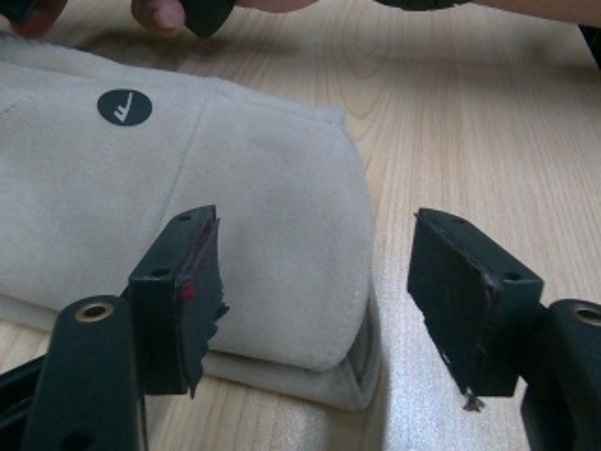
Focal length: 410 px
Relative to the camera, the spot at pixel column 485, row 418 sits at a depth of 11.0 centimeters.
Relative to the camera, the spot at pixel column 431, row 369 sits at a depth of 11.6 centimeters.
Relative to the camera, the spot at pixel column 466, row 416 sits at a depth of 10.9 centimeters.
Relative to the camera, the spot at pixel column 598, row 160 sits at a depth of 18.2 centimeters.
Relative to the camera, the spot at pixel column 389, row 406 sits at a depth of 10.8 centimeters.
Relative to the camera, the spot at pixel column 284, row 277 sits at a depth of 10.2 centimeters.
